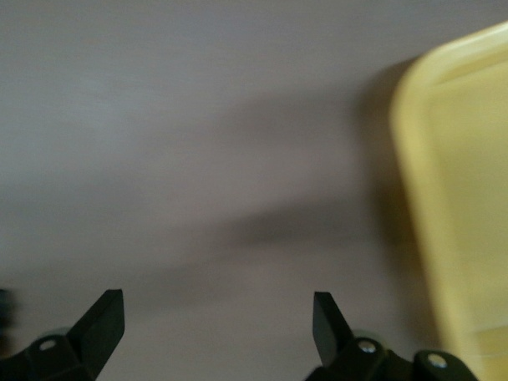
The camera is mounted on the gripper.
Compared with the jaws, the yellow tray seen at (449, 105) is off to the right.
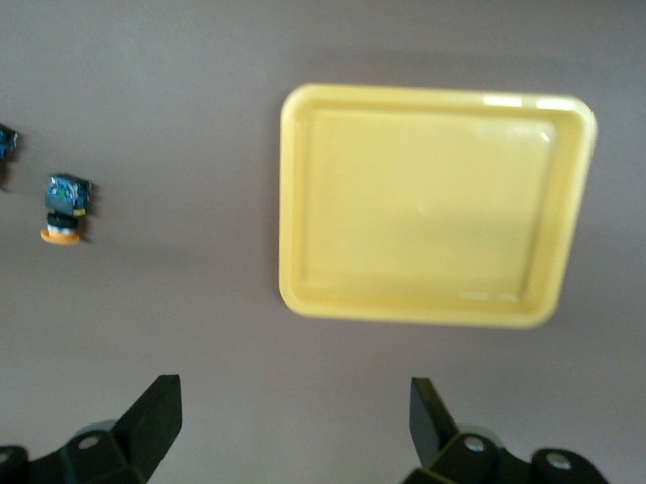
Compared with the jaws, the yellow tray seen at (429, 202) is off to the right.
